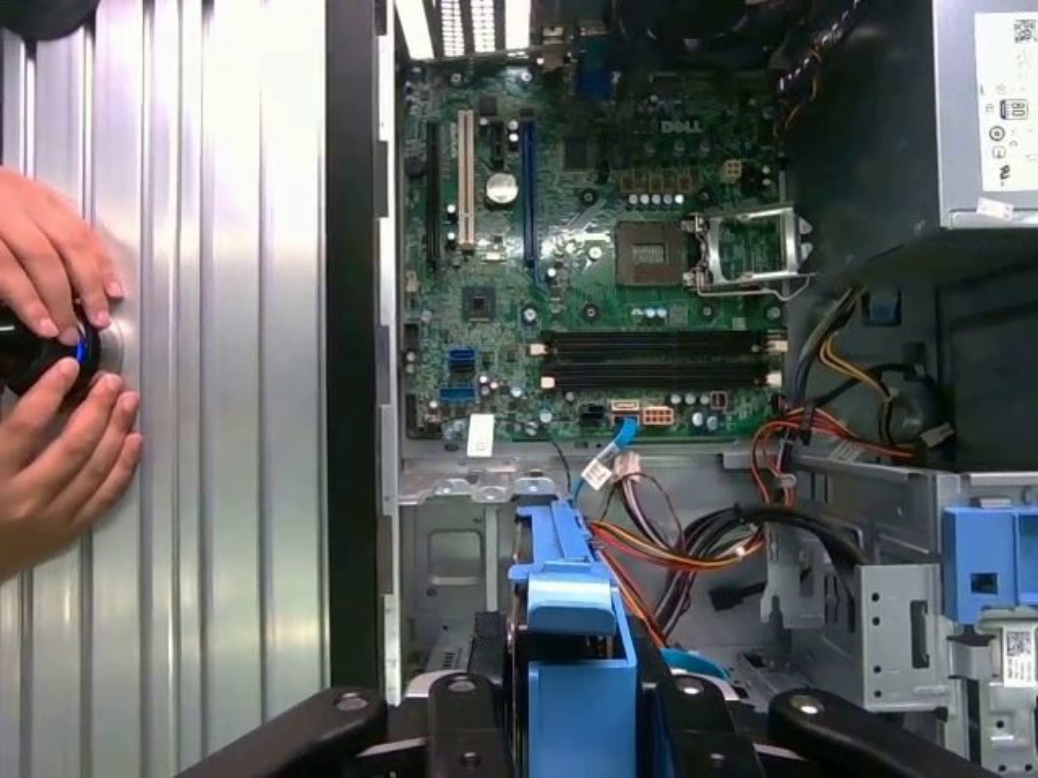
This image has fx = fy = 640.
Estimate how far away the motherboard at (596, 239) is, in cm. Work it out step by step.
Physical size ≈ 22.9 cm
Endpoints: (596, 70), (596, 436)
Size in pixels = 436 - 70 = 366 px
Distance = focal length × physical size / size in pixels = 640 × 22.9 / 366 = 40.0 cm
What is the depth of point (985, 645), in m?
0.260
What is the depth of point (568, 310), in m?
0.411
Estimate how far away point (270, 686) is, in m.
0.421
